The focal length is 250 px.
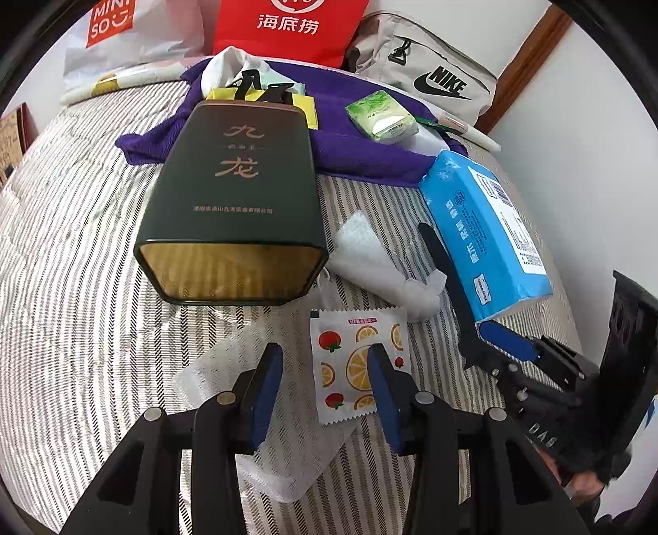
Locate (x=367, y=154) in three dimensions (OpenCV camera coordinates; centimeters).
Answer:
(3.5, -11.0, 19.0)

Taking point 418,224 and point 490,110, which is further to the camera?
point 490,110

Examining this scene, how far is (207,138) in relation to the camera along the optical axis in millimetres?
102

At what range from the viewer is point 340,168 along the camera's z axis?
201 mm

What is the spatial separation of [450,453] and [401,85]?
1.648ft

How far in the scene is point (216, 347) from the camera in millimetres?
123

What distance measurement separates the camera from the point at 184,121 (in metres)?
0.134

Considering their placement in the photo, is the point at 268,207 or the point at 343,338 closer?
the point at 268,207

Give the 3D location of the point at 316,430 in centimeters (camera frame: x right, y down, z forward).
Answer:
(-0.5, 7.8, 12.0)

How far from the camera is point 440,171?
8.07 inches

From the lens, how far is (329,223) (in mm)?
185

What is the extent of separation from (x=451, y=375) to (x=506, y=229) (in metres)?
0.126

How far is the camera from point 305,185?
10.6 centimetres

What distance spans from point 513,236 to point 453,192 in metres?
0.067

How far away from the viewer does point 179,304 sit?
124 mm

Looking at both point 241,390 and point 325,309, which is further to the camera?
point 325,309

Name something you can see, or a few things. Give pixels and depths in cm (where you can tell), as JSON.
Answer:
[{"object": "white Miniso bag", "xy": [123, 37]}, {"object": "crumpled white tissue", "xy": [382, 263], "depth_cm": 16.6}, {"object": "red bag", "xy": [287, 24]}, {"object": "fruit-printed sachet", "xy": [357, 362], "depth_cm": 13.5}, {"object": "striped bed", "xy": [74, 246]}, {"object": "green tissue packet", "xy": [382, 117], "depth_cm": 22.1}]

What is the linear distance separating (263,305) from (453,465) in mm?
121
